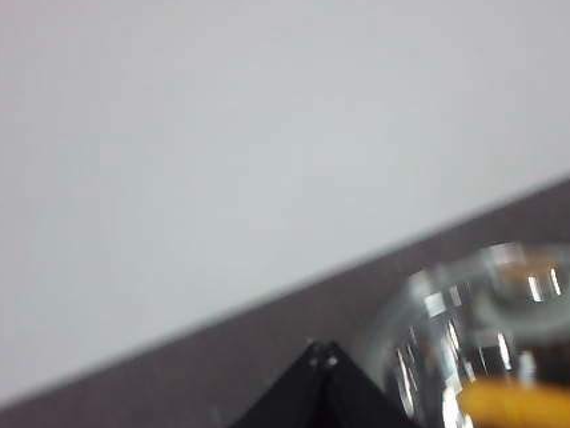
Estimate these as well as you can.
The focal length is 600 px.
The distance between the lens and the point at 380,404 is 9.9 cm.
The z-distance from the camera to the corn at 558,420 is 38.8 cm.
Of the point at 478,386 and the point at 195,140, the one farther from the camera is the point at 195,140.
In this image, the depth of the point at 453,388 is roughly 46.0 cm.
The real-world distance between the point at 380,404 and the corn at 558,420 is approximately 34.9 cm.
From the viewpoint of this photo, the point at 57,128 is 70.4 cm away.
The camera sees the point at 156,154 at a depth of 74.1 cm.
